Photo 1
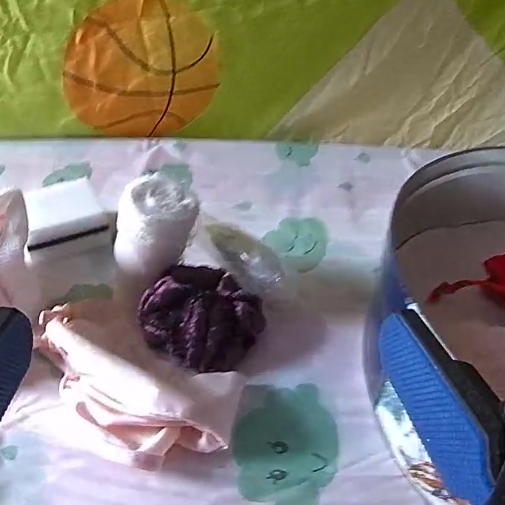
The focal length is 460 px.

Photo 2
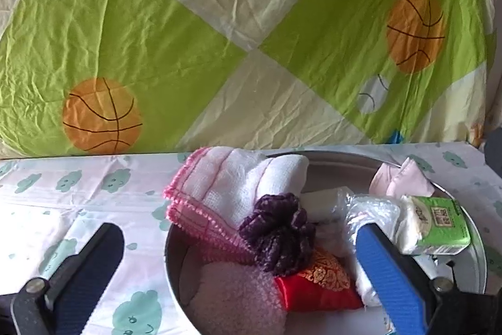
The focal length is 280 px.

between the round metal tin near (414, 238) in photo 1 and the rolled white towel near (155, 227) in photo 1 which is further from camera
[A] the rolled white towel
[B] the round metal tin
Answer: B
